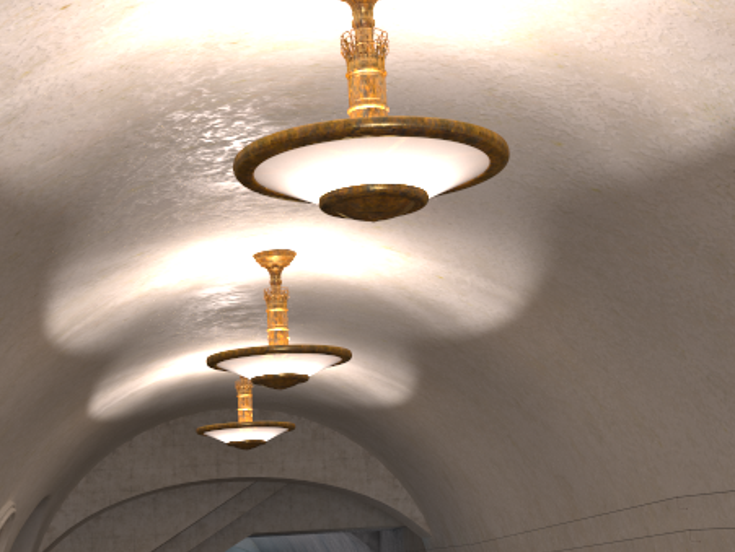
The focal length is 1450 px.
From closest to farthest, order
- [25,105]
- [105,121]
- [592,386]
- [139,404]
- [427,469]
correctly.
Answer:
[25,105] → [105,121] → [592,386] → [139,404] → [427,469]

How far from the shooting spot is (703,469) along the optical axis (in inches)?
365

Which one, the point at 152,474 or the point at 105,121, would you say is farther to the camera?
the point at 152,474

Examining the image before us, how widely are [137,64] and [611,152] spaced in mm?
2350

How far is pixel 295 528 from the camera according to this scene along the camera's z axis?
21.6 metres

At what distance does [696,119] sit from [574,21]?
0.80 metres

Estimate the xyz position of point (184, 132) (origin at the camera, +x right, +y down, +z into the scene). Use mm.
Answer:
(-876, -687, 6958)

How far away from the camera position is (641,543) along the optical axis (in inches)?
433

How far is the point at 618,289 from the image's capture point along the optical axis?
8505 mm

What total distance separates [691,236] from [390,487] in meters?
12.6

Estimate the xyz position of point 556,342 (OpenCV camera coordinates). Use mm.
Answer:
(1326, 469, 10122)

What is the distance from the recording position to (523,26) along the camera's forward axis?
19.3 feet

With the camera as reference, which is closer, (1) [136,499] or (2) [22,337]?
(2) [22,337]

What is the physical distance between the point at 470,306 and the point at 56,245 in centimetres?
369

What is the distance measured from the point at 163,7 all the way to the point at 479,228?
3771 millimetres

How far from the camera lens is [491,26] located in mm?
5927

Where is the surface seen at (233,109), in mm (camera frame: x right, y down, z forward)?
(-628, -780, 6814)

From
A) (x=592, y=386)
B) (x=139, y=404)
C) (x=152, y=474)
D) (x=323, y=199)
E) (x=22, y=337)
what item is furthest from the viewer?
(x=152, y=474)

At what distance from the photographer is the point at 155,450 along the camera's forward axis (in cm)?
1916

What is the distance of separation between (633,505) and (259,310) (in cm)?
353

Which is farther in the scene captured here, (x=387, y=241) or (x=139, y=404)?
(x=139, y=404)

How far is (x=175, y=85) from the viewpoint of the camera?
625 centimetres

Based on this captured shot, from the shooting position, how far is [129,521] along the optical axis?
64.9 feet
